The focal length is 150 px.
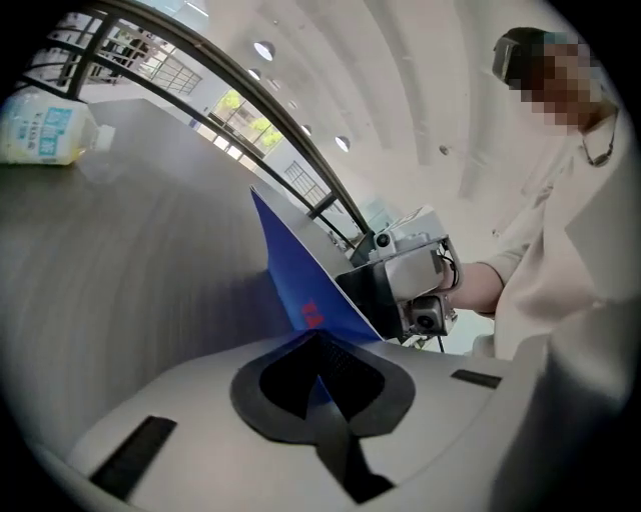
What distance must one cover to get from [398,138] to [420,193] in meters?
1.551

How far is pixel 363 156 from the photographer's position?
4.428 metres

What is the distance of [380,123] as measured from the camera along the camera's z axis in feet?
9.962

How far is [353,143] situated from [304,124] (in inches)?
88.02

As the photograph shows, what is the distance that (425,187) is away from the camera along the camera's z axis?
3.273 meters

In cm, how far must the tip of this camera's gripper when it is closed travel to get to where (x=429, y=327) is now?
12.5

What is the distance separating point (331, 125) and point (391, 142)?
2603mm

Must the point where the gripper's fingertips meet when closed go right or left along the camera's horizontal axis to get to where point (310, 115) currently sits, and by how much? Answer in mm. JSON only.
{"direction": "left", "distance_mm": 335}

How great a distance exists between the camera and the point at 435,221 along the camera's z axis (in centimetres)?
14.3

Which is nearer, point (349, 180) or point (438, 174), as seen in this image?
point (438, 174)

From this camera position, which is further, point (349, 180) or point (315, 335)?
point (349, 180)

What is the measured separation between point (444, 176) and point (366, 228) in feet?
11.570

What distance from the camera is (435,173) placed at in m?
2.964

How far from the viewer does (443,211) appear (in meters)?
2.976

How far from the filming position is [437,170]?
282.3 cm

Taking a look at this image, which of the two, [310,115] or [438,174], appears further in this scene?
[310,115]

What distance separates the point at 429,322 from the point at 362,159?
18.265ft

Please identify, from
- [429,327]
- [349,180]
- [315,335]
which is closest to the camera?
[315,335]

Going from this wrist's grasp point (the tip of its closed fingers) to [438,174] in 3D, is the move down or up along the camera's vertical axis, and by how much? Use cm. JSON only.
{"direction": "up", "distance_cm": 204.7}

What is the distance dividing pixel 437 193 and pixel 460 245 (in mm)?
1410

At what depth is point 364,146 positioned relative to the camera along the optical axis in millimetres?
4398

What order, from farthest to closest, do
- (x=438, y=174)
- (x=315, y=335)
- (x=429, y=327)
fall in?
(x=438, y=174), (x=429, y=327), (x=315, y=335)

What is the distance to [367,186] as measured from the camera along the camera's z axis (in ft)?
14.156

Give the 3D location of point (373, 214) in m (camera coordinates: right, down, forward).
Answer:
(1.549, -1.178, 4.126)

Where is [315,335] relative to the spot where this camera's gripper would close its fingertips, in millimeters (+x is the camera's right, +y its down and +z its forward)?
(-10, 3, -10)

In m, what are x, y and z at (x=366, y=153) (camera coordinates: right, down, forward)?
(1.559, -3.393, 4.352)

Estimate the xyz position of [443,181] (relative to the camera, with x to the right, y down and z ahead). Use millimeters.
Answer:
(3053, -1826, 2891)
